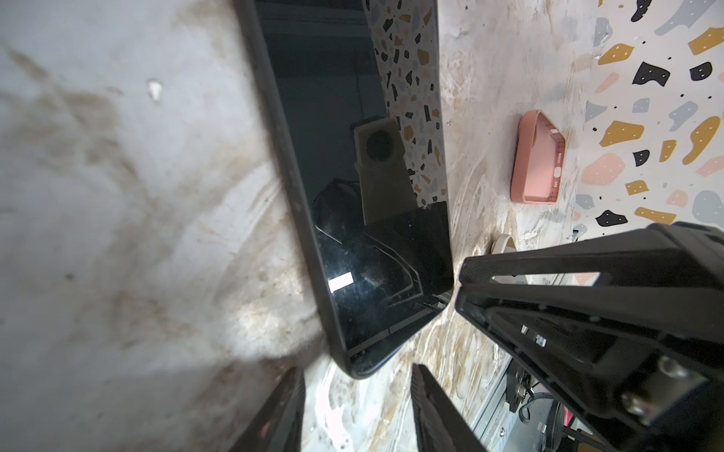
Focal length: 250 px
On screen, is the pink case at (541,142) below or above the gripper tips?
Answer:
above
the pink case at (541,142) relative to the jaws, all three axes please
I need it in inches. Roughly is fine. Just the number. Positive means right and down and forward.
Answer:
(8, -2, 8)
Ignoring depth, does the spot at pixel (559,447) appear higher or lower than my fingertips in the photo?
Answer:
lower
